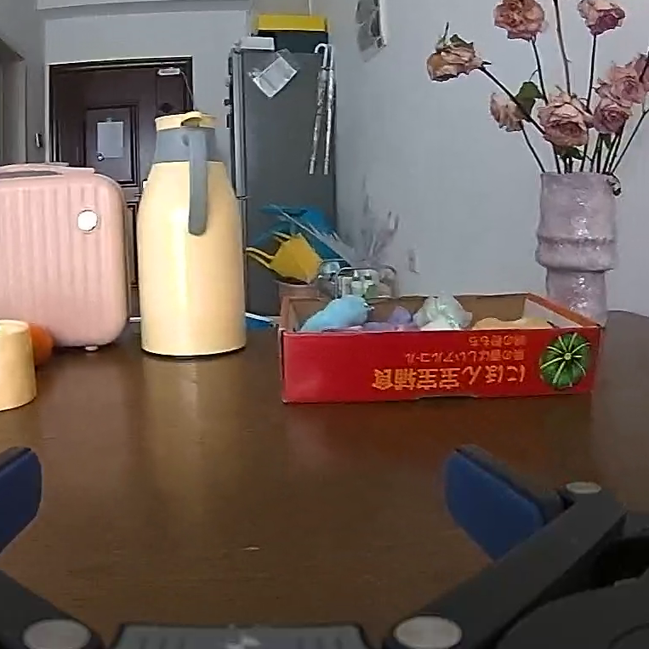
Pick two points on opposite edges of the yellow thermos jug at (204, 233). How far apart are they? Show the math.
Actual size ≈ 13.6 cm
Endpoints: (136, 236), (242, 232)
Apparent size = sqrt((242 - 136)^2 + (236 - 232)^2) = 106 px
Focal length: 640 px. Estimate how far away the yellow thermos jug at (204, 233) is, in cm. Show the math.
Distance from the camera = focal length * actual size / apparent size = 640 * 13.6 / 106 = 82.1 cm
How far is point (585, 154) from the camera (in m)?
0.838
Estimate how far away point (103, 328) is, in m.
0.824
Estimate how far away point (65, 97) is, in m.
4.873
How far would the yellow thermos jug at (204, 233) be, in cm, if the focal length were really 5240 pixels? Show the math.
Distance from the camera = focal length * actual size / apparent size = 5240 * 13.6 / 106 = 672.3 cm
